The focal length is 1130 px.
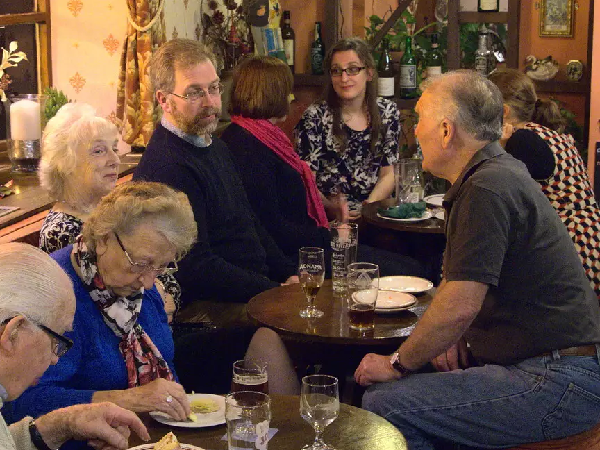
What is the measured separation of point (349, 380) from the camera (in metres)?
4.78

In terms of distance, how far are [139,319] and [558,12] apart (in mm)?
5515

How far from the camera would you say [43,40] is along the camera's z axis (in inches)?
210

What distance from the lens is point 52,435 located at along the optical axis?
8.12 feet

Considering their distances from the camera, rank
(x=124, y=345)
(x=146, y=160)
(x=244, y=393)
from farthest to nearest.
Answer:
(x=146, y=160)
(x=124, y=345)
(x=244, y=393)

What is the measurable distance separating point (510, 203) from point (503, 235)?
9cm

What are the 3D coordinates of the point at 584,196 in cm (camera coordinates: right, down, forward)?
(105, -11, 430)

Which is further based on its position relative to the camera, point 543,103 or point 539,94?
point 539,94

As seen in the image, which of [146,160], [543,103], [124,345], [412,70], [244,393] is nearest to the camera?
[244,393]

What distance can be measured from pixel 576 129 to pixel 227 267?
3750mm

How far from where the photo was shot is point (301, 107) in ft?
23.7

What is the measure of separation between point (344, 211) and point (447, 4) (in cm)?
249

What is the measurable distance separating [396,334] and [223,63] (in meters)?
3.47

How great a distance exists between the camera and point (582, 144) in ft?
23.0

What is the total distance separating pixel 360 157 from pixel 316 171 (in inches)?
8.7

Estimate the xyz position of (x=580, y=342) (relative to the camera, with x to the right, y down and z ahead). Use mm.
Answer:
(768, 323, 3213)

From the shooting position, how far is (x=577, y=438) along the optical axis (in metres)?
3.23

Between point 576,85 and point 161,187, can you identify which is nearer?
point 161,187

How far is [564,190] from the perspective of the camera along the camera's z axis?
14.1ft

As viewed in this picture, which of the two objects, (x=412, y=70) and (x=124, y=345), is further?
(x=412, y=70)

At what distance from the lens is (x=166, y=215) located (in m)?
2.83

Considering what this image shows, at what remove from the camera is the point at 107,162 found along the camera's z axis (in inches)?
142

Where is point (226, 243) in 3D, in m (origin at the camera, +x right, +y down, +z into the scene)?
(-0.27, 0.07, 4.16)
